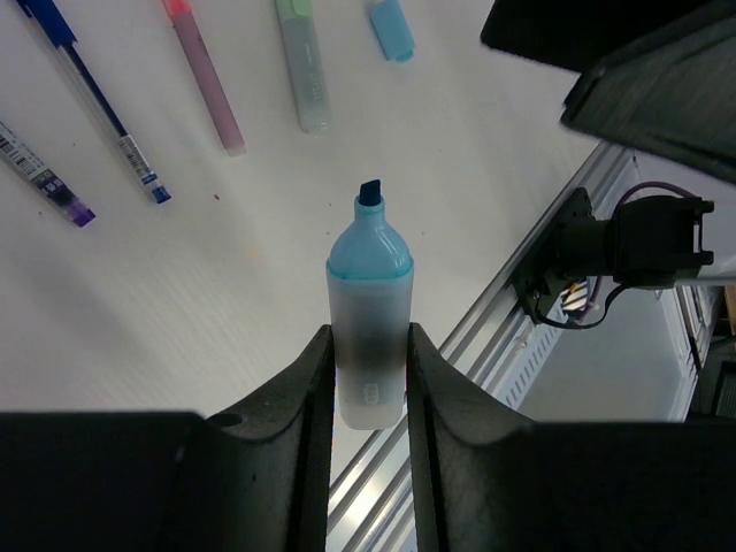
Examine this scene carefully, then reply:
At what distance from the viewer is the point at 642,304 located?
72.1 cm

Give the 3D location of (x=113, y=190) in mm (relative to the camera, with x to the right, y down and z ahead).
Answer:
(-135, -45, 231)

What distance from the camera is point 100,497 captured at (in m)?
0.032

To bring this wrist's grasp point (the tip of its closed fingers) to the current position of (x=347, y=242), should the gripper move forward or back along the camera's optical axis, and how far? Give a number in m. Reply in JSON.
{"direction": "back", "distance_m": 0.036}

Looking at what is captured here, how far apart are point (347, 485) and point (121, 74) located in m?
0.299

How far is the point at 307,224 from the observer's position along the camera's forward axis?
1.014 ft

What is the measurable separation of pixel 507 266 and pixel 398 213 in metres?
0.163

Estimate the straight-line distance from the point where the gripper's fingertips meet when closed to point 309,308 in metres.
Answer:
0.166

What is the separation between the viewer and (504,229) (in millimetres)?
469

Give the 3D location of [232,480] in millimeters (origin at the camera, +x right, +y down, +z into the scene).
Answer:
(-16, 22, 49)

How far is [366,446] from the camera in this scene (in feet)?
1.120

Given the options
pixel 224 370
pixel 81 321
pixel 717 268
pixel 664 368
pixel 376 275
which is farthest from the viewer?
pixel 664 368

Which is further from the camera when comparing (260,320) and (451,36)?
(451,36)

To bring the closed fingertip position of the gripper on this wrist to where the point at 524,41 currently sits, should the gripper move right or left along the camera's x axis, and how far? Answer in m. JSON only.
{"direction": "right", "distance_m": 0.040}

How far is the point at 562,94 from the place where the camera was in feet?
1.834

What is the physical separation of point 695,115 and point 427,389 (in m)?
0.074

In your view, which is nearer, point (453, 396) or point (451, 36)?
point (453, 396)

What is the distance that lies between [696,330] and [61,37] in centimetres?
110.0

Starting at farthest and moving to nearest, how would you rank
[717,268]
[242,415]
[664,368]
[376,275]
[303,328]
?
[664,368] → [717,268] → [303,328] → [376,275] → [242,415]

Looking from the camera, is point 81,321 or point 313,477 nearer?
point 313,477

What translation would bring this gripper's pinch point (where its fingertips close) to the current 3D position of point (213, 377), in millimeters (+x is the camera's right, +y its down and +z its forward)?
(-93, 40, 115)

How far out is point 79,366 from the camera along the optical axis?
22.0 centimetres

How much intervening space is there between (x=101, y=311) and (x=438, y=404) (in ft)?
0.684

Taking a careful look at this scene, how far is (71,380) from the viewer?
0.218 metres

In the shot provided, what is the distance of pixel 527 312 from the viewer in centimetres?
48.7

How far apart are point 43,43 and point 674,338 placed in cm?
96.9

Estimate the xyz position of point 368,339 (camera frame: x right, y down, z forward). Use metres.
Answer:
(-0.002, 0.018, 0.129)
